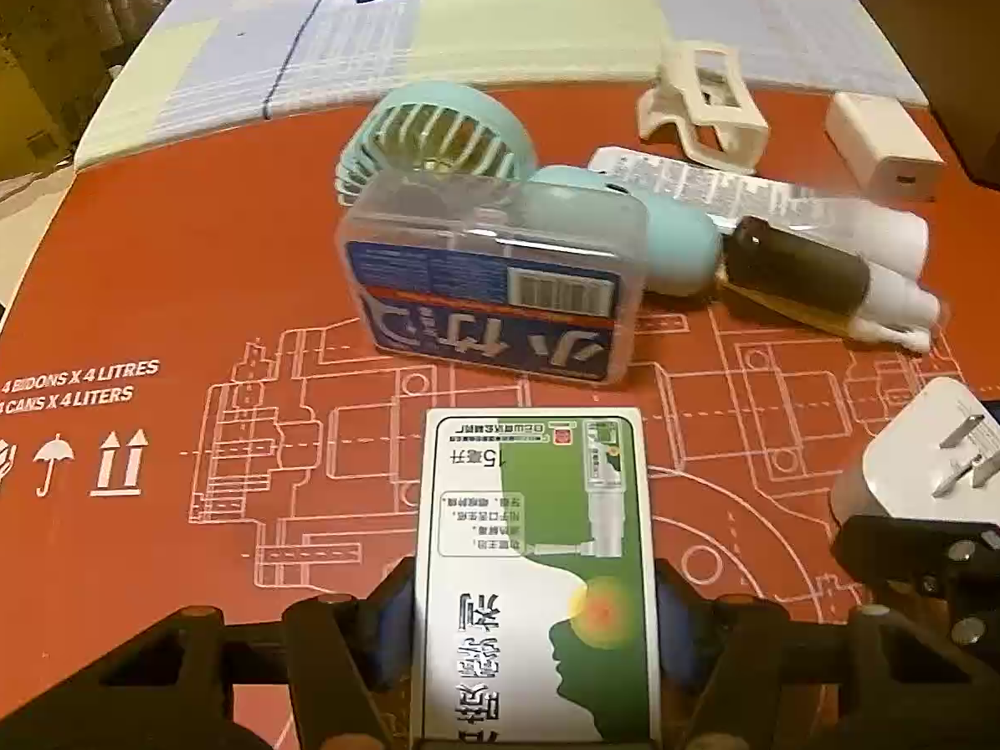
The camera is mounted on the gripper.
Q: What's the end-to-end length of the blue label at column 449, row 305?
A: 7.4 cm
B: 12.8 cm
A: A
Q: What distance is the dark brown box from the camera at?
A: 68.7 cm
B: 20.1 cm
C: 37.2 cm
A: B
